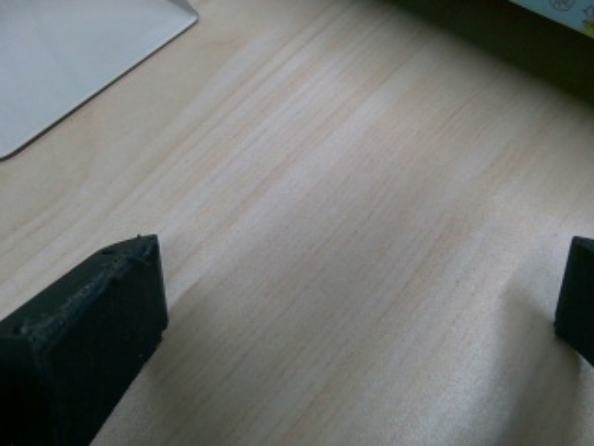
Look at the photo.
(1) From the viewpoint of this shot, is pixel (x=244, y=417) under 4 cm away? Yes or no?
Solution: No
